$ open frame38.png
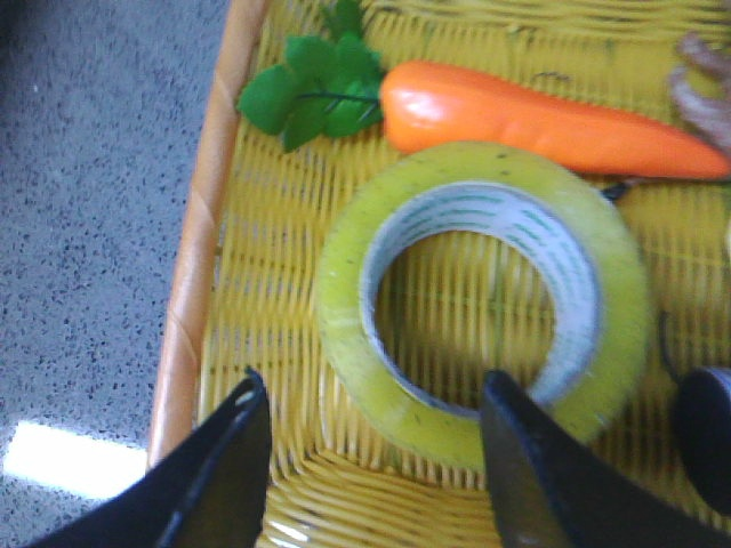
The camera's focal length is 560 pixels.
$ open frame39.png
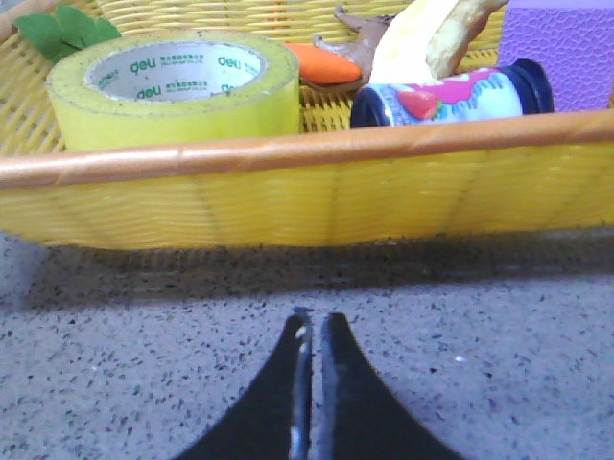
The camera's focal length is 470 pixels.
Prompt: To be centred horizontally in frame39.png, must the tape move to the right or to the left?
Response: Right.

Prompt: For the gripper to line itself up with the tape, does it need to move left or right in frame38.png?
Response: Right.

